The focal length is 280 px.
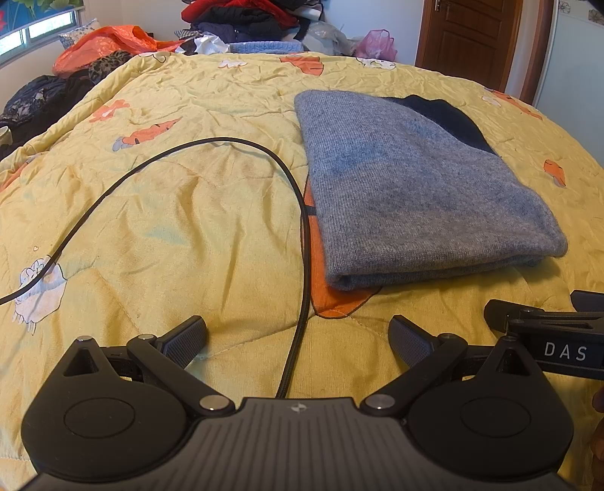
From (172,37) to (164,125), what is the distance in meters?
2.467

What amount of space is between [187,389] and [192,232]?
139 mm

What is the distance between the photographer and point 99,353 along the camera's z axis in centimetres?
7.3

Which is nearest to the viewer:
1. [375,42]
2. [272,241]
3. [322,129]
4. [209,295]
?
[209,295]

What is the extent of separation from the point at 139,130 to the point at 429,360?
0.386 meters

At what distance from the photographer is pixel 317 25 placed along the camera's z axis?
138.8 cm

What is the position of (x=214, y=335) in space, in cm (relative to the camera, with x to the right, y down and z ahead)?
(-4.5, 4.5, 14.4)

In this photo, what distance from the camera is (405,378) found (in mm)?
69

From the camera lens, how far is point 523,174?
264 millimetres

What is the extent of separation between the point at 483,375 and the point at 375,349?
0.080 meters

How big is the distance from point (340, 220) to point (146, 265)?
128mm

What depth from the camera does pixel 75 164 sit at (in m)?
0.259

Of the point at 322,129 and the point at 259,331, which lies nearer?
the point at 259,331

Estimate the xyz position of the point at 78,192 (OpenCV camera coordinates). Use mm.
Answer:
(-225, -60, 221)

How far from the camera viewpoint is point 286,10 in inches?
50.60

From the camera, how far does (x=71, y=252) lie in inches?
6.74

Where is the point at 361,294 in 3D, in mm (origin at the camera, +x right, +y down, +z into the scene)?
(37, 25, 159)

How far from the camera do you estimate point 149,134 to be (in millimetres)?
292

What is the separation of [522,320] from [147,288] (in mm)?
207

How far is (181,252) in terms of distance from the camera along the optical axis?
0.176 metres

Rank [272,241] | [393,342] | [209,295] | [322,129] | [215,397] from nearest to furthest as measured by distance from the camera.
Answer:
[215,397]
[393,342]
[209,295]
[272,241]
[322,129]

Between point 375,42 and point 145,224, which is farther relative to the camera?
point 375,42
